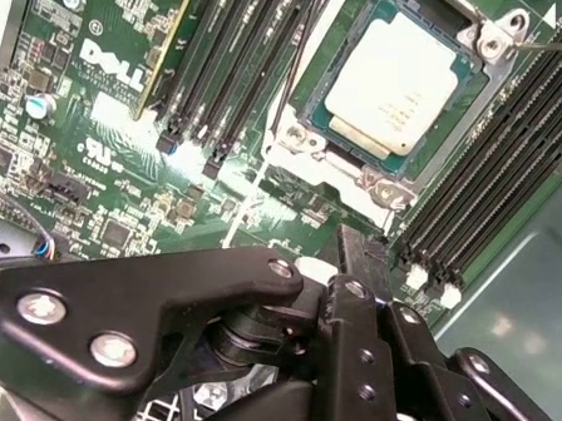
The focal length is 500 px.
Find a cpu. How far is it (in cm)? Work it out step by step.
Position in the image: (399, 93)
Endpoints: (349, 58), (439, 113)
Apparent size = sqrt((439 - 349)^2 + (113 - 58)^2) = 105 px
Actual size ≈ 4.2 cm
Distance from the camera = focal length * actual size / apparent size = 500 * 4.2 / 105 = 20.0 cm
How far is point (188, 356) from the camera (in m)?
0.102
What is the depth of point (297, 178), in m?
0.223
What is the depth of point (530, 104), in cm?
20.6
